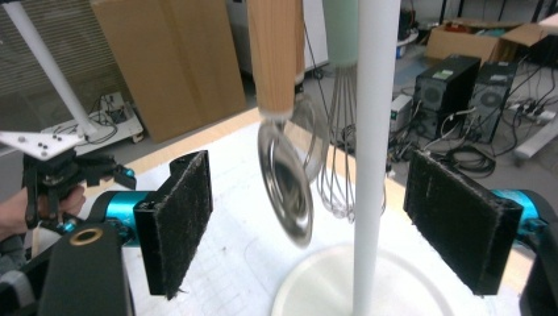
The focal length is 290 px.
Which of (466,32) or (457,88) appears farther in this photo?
(466,32)

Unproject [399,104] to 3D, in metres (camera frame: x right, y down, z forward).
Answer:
(0.700, -0.306, 1.662)

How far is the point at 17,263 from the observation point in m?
0.43

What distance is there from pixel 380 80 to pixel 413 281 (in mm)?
299

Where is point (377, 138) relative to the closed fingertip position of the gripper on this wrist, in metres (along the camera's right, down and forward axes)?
(0.048, -0.017, 0.054)

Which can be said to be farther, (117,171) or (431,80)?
(431,80)

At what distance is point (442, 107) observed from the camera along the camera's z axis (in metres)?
1.49

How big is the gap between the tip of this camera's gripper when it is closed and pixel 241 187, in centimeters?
44.4

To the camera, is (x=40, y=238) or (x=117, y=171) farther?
(x=40, y=238)

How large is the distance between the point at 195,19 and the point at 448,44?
191.2 cm

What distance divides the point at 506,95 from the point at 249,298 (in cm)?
156.8

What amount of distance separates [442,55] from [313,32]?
1064mm

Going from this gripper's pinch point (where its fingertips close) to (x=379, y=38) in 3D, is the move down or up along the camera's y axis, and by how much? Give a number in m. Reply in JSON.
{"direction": "up", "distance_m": 0.062}

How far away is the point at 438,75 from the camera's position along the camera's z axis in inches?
57.53

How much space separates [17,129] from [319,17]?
8.301 ft

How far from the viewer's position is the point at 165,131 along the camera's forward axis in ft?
6.45

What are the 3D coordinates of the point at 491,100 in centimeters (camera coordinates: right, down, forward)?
(104.3, -27.7, 139.4)

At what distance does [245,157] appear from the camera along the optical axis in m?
0.62

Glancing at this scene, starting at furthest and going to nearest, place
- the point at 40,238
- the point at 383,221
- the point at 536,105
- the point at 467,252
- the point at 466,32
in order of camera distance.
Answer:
1. the point at 466,32
2. the point at 536,105
3. the point at 40,238
4. the point at 383,221
5. the point at 467,252

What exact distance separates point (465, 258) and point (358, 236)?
0.510 feet

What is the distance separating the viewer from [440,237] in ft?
0.27

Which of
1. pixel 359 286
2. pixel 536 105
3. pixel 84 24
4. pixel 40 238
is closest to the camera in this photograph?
pixel 359 286

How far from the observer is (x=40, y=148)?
1.184 ft

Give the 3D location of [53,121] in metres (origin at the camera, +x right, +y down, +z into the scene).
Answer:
(-1.793, -0.281, 2.251)

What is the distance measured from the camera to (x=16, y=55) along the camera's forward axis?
1971 mm

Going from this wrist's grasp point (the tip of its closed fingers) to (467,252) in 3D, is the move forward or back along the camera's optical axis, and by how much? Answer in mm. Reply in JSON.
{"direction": "back", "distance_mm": 41}

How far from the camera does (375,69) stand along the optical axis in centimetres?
14.1
